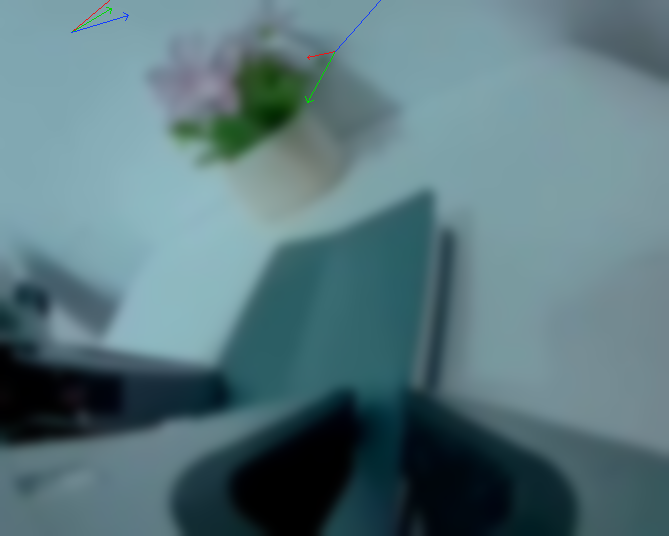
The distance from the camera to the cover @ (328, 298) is 0.164 m.
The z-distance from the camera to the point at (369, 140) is 0.324 m.
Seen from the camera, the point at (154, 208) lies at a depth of 0.518 m.
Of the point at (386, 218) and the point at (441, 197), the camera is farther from the point at (441, 197).
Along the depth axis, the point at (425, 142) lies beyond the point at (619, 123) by 0.120 m.
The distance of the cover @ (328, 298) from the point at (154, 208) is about 0.505 m.
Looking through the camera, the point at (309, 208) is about 0.297 m away.
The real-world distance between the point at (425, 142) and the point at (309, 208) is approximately 0.133 m.
